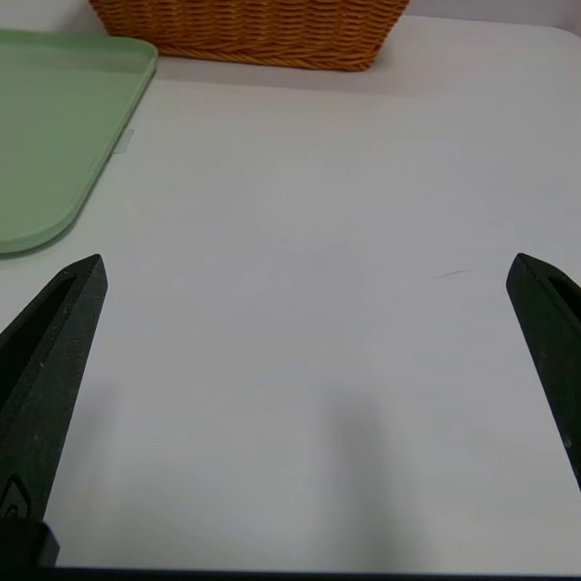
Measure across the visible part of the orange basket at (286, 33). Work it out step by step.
Real span: about 22.1 cm
Edge pixels: (116, 35), (386, 35)
Apparent span = 386 - 116 = 270 px
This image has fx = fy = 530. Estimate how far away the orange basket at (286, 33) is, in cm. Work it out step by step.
Distance = focal length * real span / apparent span = 530 * 22.1 / 270 = 43.4 cm
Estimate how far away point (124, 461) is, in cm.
18.5
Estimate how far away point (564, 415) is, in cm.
9.4
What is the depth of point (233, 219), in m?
0.286
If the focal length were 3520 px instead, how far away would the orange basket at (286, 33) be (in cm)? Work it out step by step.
Distance = focal length * real span / apparent span = 3520 * 22.1 / 270 = 288.1 cm
